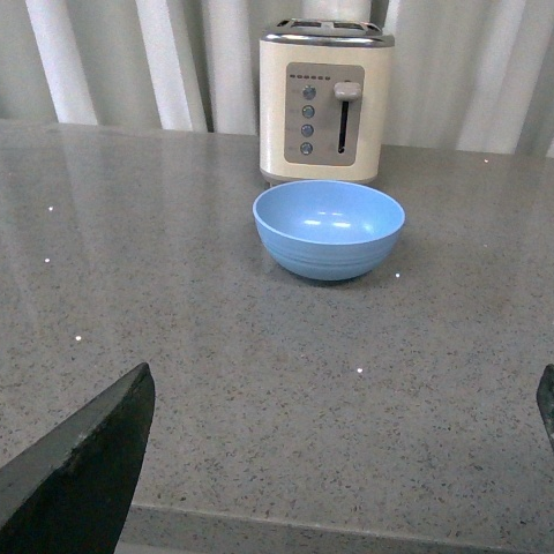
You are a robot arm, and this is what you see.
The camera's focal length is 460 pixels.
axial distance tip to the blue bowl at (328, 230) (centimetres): 36.8
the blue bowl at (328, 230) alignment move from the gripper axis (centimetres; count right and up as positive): [2.3, -12.3]
